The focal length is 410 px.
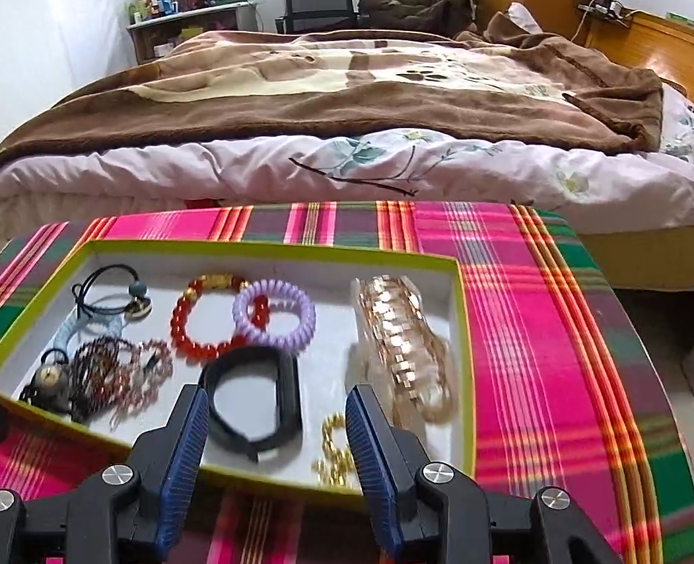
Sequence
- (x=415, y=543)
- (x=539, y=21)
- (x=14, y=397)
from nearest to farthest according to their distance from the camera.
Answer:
(x=415, y=543) < (x=14, y=397) < (x=539, y=21)

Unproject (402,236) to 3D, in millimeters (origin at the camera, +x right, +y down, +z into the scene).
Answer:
(45, -37, 326)

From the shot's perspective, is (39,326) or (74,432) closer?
(74,432)

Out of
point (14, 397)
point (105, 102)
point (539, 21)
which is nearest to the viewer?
point (14, 397)

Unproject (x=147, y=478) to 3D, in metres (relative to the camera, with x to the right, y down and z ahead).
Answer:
(-0.040, 0.041, 0.070)

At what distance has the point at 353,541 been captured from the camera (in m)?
0.153

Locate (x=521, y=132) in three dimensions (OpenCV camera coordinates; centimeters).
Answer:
(34.6, -28.4, 69.8)

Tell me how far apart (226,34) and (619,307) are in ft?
6.238

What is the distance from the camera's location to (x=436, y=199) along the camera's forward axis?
0.590m

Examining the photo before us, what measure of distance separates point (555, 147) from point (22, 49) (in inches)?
76.18

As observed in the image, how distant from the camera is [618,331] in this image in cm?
24.6

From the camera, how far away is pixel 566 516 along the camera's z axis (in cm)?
6.4

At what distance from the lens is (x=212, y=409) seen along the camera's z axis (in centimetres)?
18.4

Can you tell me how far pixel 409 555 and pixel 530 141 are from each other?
756 millimetres

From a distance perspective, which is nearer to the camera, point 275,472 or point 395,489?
point 395,489

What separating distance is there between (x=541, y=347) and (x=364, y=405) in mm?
179

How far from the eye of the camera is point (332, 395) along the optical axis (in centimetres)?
21.1

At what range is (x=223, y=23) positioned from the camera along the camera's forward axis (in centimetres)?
205.5

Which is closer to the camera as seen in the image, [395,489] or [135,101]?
[395,489]

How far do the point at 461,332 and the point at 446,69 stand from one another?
1109 mm

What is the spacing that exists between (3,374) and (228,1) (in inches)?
107.74

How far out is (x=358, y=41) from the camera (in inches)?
59.01

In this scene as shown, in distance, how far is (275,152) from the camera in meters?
0.592
